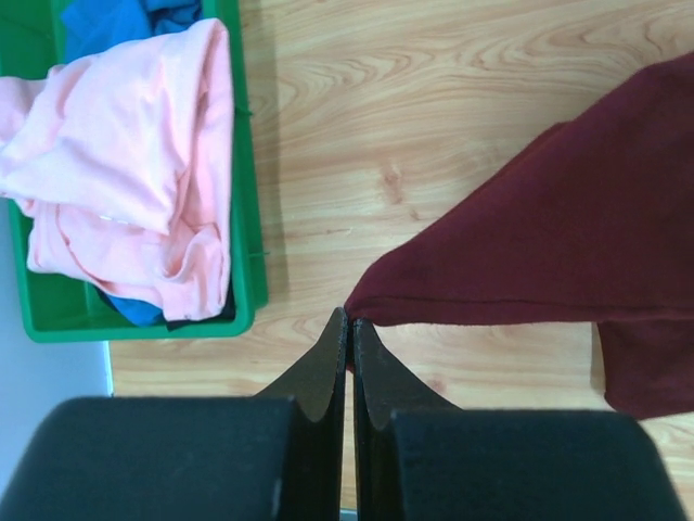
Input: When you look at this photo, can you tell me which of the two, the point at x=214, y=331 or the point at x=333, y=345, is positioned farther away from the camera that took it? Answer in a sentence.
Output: I think the point at x=214, y=331.
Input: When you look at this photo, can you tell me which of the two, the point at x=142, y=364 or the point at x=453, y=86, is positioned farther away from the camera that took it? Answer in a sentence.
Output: I think the point at x=142, y=364.
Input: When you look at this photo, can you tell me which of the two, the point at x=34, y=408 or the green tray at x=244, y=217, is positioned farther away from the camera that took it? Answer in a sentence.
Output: I think the point at x=34, y=408.
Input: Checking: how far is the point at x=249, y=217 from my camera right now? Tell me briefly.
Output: Depth: 14.3 inches.
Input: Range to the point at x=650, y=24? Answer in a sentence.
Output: The depth is 11.4 inches.
